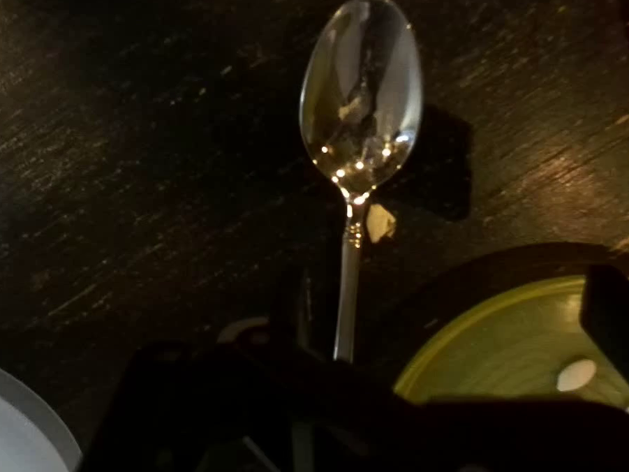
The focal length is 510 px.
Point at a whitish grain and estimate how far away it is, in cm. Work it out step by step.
Location: (576, 374)
Opposite edges: (556, 385), (596, 365)
Size in pixels = √((596 - 556)² + (385 - 365)²) = 45 px
Actual size ≈ 2.0 cm
Depth = focal length × actual size / size in pixels = 510 × 2.0 / 45 = 22.7 cm
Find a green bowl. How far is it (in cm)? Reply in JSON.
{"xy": [495, 340], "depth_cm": 22.5}
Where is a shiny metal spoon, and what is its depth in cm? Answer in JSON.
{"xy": [362, 95], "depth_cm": 17.9}
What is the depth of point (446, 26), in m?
0.18
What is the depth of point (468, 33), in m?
0.18
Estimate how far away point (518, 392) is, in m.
0.24
